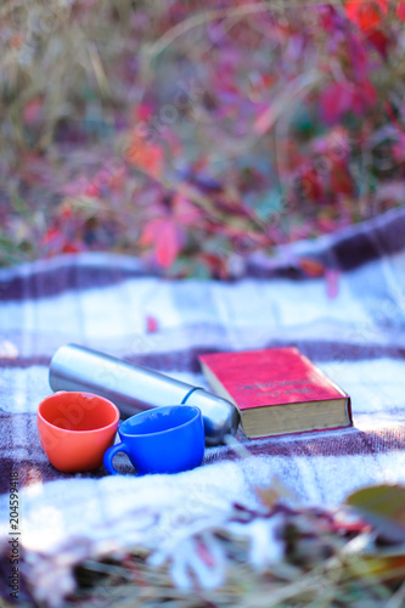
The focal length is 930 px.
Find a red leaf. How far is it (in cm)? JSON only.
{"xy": [163, 240], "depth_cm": 150.9}
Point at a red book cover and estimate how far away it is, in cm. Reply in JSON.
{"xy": [270, 378], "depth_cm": 105.7}
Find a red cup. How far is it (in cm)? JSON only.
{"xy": [77, 429], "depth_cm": 96.2}
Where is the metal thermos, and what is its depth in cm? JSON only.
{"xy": [139, 388], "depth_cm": 100.1}
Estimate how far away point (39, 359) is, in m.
1.18
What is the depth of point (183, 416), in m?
0.94
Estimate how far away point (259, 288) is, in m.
1.46
